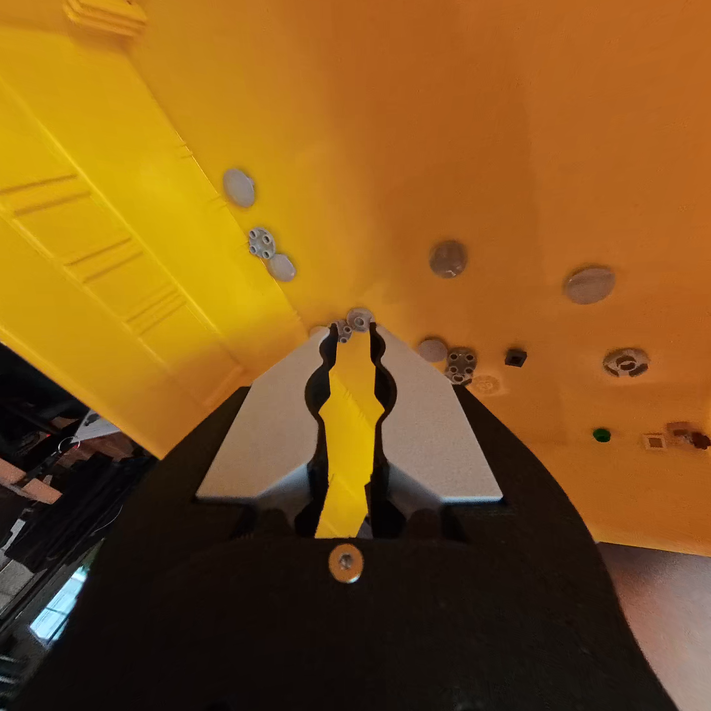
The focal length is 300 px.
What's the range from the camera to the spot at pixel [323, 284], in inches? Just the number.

6

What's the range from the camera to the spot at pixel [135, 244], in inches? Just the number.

5

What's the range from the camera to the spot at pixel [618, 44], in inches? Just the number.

3

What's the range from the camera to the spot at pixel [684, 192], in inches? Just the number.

4

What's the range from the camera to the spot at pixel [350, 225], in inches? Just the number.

5

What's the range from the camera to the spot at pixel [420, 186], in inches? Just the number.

5

